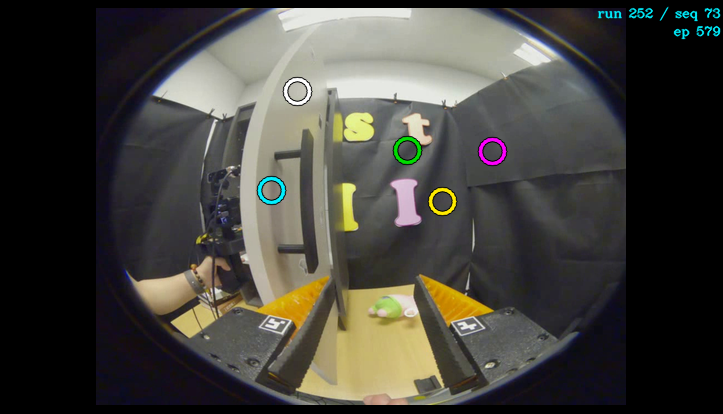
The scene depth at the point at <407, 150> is 97 centimeters.
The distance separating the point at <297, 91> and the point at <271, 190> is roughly 17 centimeters.
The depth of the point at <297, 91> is 18 centimeters.
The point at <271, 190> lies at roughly 13 centimeters from the camera.
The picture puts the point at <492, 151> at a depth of 73 centimeters.
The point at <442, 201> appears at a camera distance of 94 centimeters.
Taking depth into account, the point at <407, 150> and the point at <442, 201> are 40 centimeters apart.
